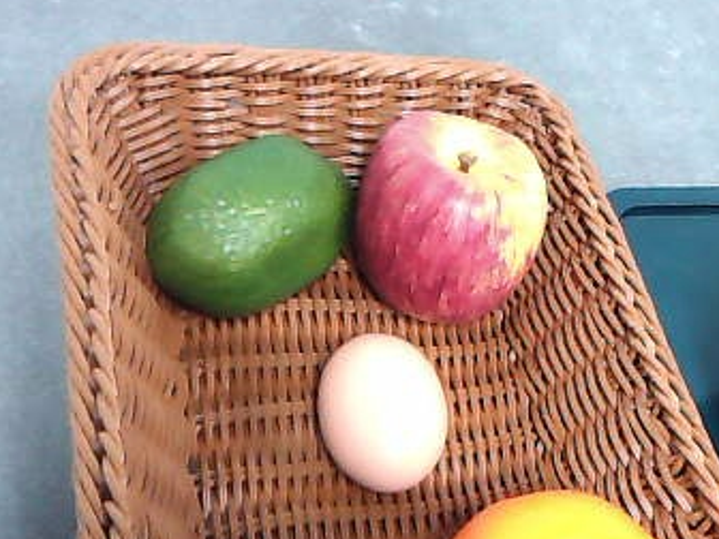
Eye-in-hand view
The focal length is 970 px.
> Sanity check: how long is the green avocado-like fruit really?
7.7 cm.
> Find the depth of the green avocado-like fruit.
32.9 cm.
> For a 2 cm opening, is the pale egg narrow enough? Write 1 for yes and 0 for no.
0
> the green avocado-like fruit, width
5.2 cm.
> Looking at the red-yellow apple near (452, 187), how wide is it?
6.7 cm.
> Compute the norm of the vector from the shallow brown woven wicker basket near (206, 471) to the red-yellow apple near (452, 187).
12.9 cm.
